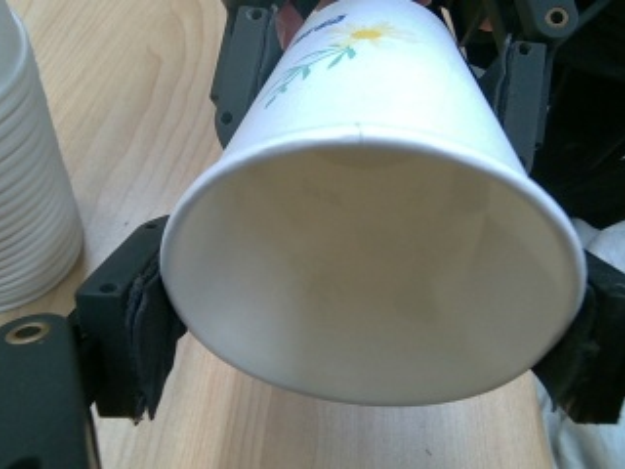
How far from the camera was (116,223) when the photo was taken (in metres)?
0.208

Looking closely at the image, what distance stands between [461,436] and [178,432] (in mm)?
126

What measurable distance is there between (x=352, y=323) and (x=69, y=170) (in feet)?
0.628

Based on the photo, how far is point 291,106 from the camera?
6.4 cm

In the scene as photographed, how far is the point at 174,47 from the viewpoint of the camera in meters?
0.293

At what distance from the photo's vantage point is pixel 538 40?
0.292 feet

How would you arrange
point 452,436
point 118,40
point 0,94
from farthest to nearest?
point 118,40, point 452,436, point 0,94

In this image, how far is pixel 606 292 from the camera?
2.83 inches

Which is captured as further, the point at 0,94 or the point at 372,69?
the point at 0,94

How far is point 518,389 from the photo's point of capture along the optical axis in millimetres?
217

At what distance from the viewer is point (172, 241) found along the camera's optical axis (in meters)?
0.072

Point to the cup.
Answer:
(370, 243)

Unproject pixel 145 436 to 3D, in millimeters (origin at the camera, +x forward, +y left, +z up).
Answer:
(162, 65, -79)

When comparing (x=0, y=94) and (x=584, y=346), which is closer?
(x=584, y=346)

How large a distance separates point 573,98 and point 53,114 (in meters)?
0.375

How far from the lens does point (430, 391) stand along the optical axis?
8.8cm

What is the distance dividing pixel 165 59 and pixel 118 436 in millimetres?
235

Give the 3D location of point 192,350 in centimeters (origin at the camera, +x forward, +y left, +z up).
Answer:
(18.4, 5.3, -5.1)
